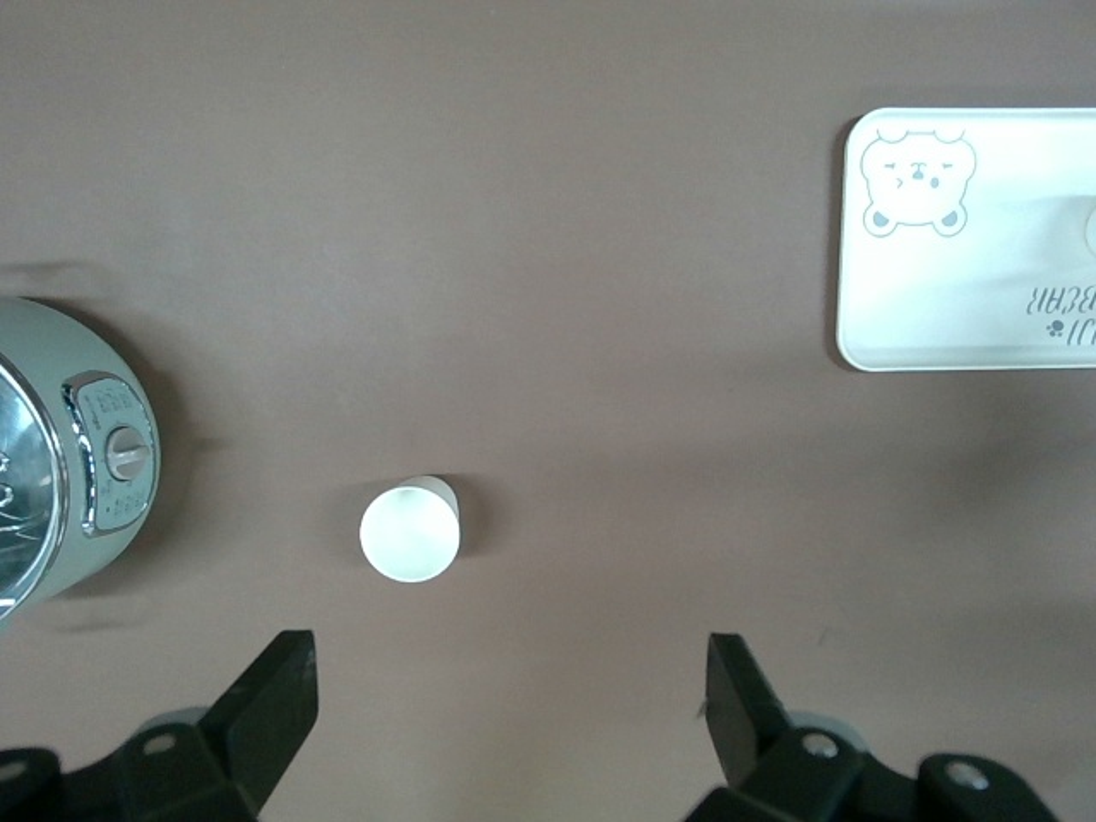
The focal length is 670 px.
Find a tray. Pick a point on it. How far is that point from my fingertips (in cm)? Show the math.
Where the fingertips would meet: pixel (511, 669), depth ~ 16.4 cm
Tray: pixel (968, 218), depth ~ 57.7 cm
Ahead = object depth - fingertip depth = 57.7 - 16.4 = 41.3 cm
Right of the fingertips ~ 37.4 cm
Down from the fingertips ~ -23.8 cm
Total distance = sqrt(ahead**2 + right**2 + down**2) = sqrt(41.3**2 + 37.4**2 + (-23.8)**2) = 60.6 cm
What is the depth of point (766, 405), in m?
0.595
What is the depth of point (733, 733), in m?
0.128
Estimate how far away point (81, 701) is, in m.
0.606
